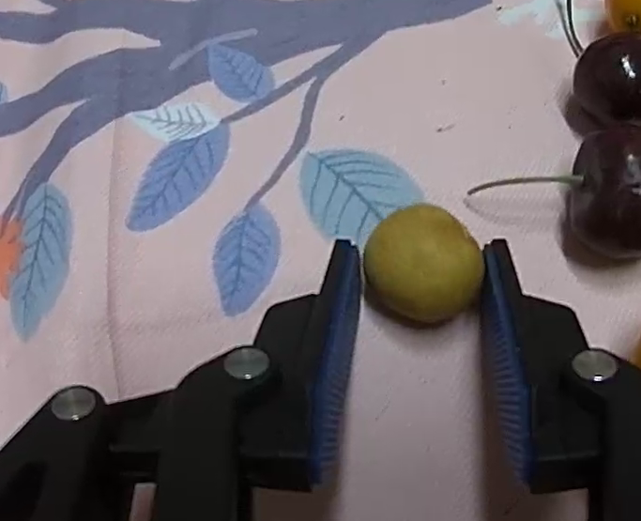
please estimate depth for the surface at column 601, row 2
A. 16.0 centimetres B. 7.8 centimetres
A
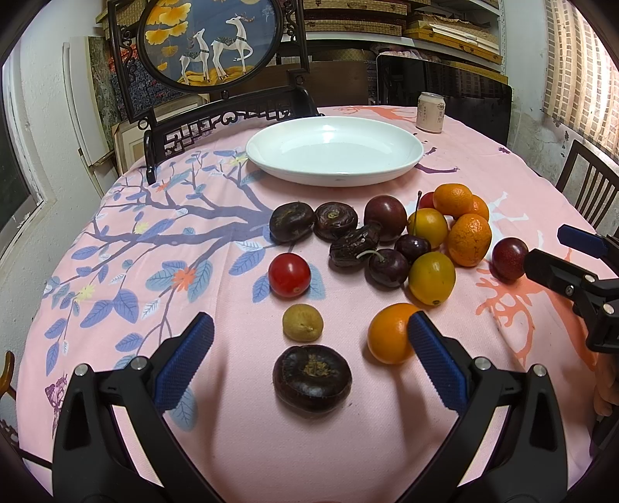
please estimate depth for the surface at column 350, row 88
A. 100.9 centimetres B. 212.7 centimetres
A
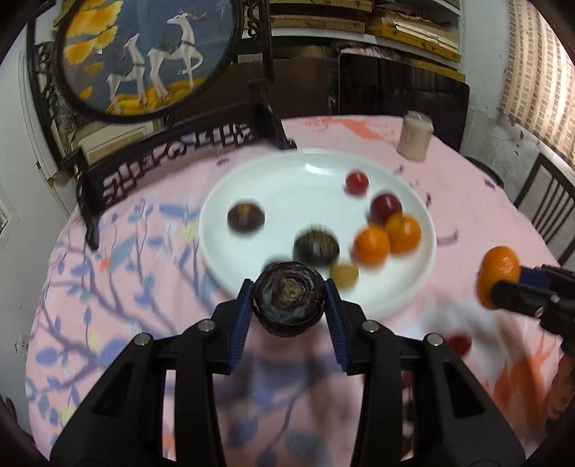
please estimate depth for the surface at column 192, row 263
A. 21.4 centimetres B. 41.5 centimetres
A
